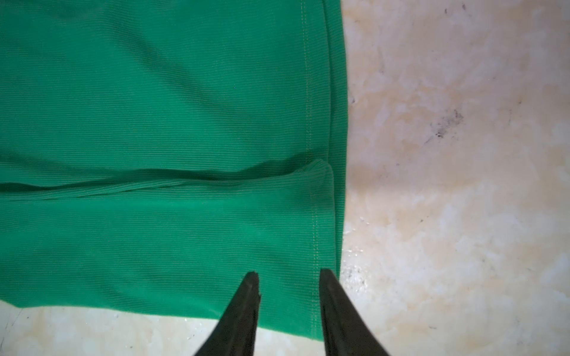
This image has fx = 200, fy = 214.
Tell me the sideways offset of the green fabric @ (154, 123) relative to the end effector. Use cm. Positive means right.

-9.9

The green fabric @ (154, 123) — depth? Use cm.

15.0

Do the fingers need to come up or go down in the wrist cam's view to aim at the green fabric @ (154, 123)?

up

